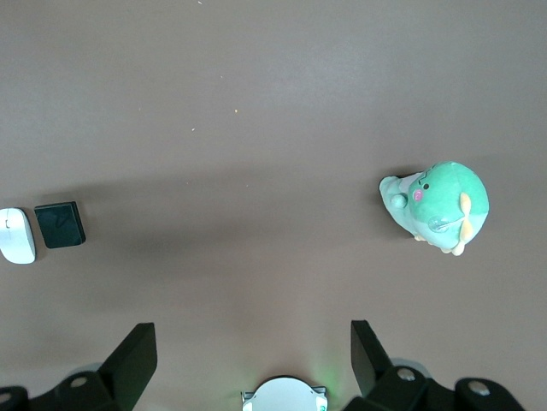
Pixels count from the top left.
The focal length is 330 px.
Quick one: depth of the spot at pixel [427, 282]?

The camera is 66.2 cm from the spot at pixel [427, 282].

quick check: the spot at pixel [90, 308] or the spot at pixel [28, 26] closer to cam?

The spot at pixel [28, 26], I think.

Tell me the distance between the camera and the spot at pixel [318, 86].

Depth: 56.6 cm.

